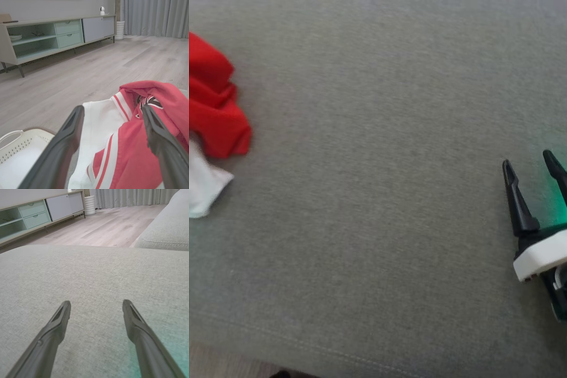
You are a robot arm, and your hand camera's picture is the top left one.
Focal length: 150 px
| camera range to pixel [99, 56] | 210cm |
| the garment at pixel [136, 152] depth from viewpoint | 14cm |
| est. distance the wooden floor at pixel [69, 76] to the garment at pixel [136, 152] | 144cm |
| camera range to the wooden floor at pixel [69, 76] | 153cm |
